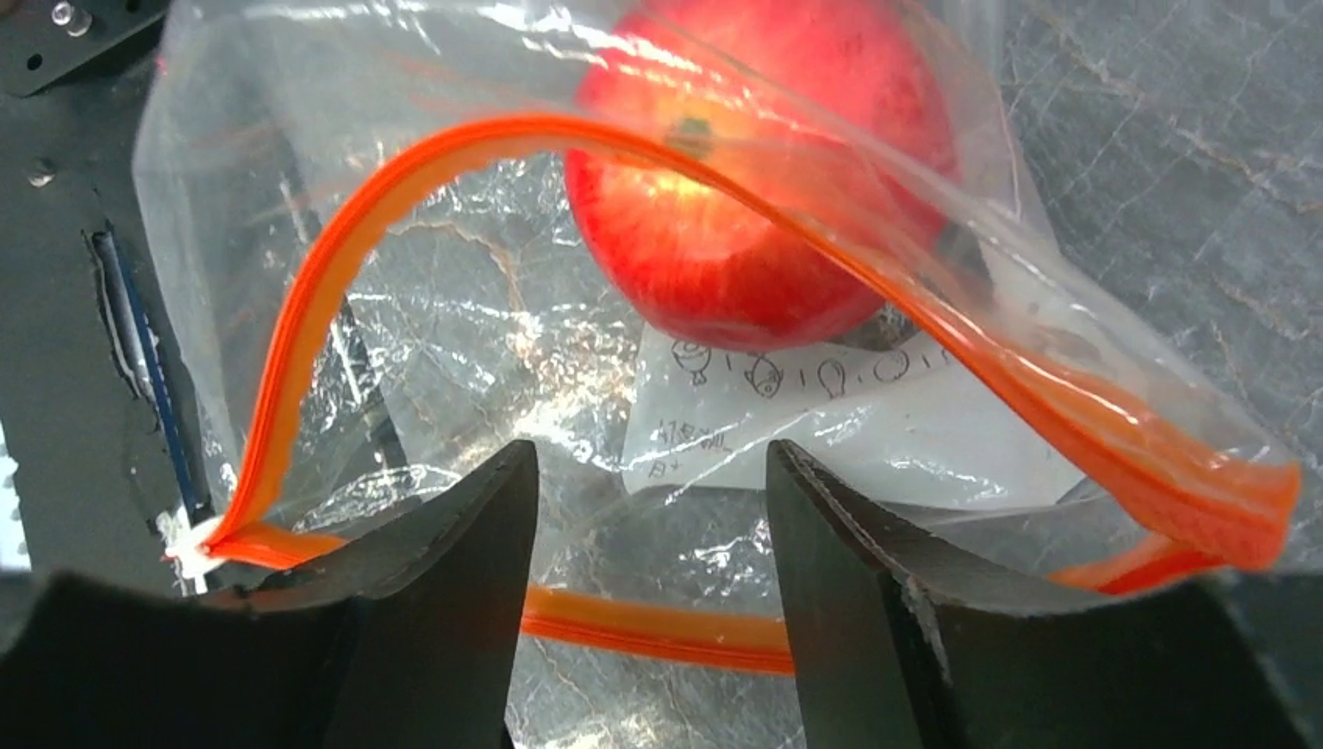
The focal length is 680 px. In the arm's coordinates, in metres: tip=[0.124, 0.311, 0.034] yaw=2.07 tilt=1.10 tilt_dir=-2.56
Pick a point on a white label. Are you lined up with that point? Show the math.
White label: pixel (893, 414)
Going straight down, the gripper lands at: (669, 461)
Offset right in the image: about 0.057 m
Offset up in the image: about 0.010 m
Image right, in the arm's axes = (cos(yaw), sin(yaw)) = (cos(2.07), sin(2.07)) = (-0.479, 0.878)
Image up, in the arm's axes = (-sin(yaw), cos(yaw)) = (-0.878, -0.479)
Move = offset right * image right + offset up * image up = 0.057 * (-0.479, 0.878) + 0.010 * (-0.878, -0.479) = (-0.036, 0.045) m
Goal = tip + move = (0.124, 0.311) + (-0.036, 0.045) = (0.088, 0.356) m
Length of the move = sqrt((-0.036)^2 + 0.045^2) = 0.058 m
Lined up (within 0.02 m)? 0.058 >= 0.02, so no
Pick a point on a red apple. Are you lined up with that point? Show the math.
Red apple: pixel (723, 280)
Going straight down, the gripper lands at: (669, 461)
Offset right in the image: about 0.019 m
Offset up in the image: about 0.030 m
Image right, in the arm's axes = (cos(yaw), sin(yaw)) = (cos(2.07), sin(2.07)) = (-0.479, 0.878)
Image up, in the arm's axes = (-sin(yaw), cos(yaw)) = (-0.878, -0.479)
Move = offset right * image right + offset up * image up = 0.019 * (-0.479, 0.878) + 0.030 * (-0.878, -0.479) = (-0.035, 0.002) m
Goal = tip + move = (0.124, 0.311) + (-0.035, 0.002) = (0.089, 0.313) m
Length of the move = sqrt((-0.035)^2 + 0.002^2) = 0.035 m
Lined up (within 0.02 m)? 0.035 >= 0.02, so no
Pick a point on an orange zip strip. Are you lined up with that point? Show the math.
Orange zip strip: pixel (1155, 479)
Going straight down, the gripper lands at: (669, 461)
Offset right in the image: about 0.103 m
Offset up in the image: about -0.007 m
Image right, in the arm's axes = (cos(yaw), sin(yaw)) = (cos(2.07), sin(2.07)) = (-0.479, 0.878)
Image up, in the arm's axes = (-sin(yaw), cos(yaw)) = (-0.878, -0.479)
Move = offset right * image right + offset up * image up = 0.103 * (-0.479, 0.878) + (-0.007) * (-0.878, -0.479) = (-0.043, 0.094) m
Goal = tip + move = (0.124, 0.311) + (-0.043, 0.094) = (0.081, 0.405) m
Length of the move = sqrt((-0.043)^2 + 0.094^2) = 0.103 m
Lined up (within 0.02 m)? 0.103 >= 0.02, so no
